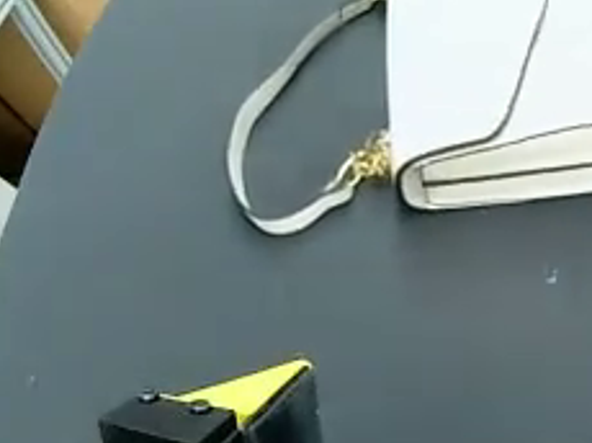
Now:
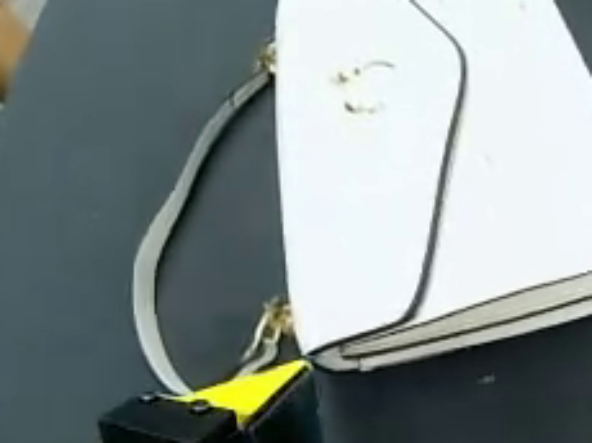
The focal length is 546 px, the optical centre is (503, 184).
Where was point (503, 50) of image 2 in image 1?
out of view
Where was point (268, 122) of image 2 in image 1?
[368, 34]
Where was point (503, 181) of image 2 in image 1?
[573, 61]
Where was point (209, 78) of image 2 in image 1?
out of view
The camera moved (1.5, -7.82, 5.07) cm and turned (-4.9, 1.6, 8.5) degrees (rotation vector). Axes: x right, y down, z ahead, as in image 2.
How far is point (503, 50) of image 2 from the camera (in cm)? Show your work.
Match in image 1: out of view, so can't triangulate
Depth ≈ 21.0 cm
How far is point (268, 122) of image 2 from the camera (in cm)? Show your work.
Match in image 1: (368, 34)
Lens distortion: too large to triangulate
Depth ≈ 27.9 cm
